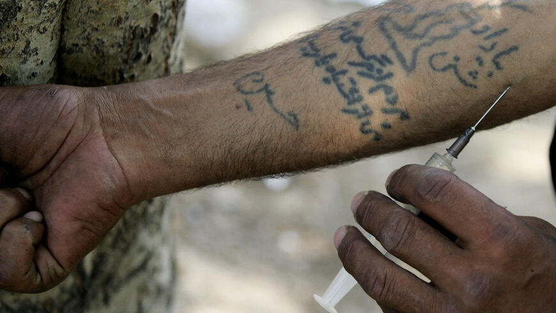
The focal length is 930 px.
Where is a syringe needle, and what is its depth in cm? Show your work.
Location: (471, 131)
Opposite edges: (450, 154), (510, 86)
Apparent size = sqrt((510 - 450)**2 + (154 - 86)**2) = 91 px
Physical size ~ 3.9 cm
Depth = focal length * physical size / apparent size = 930 * 3.9 / 91 = 39.9 cm
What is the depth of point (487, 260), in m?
0.370
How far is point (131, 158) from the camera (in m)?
0.428
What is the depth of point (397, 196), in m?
0.389
